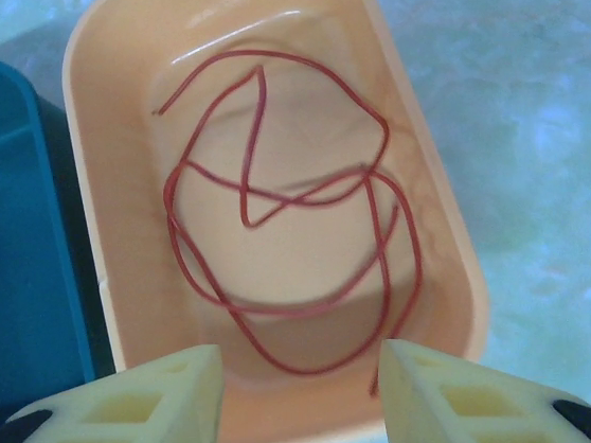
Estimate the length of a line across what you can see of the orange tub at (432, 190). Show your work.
Physical size ≈ 16.4 cm
Opposite edges: (89, 231), (439, 160)
Size in pixels = √((439 − 89)² + (231 − 160)²) = 357 px
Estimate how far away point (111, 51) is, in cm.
23.7
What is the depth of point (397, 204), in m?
0.23
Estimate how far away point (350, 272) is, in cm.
23.0
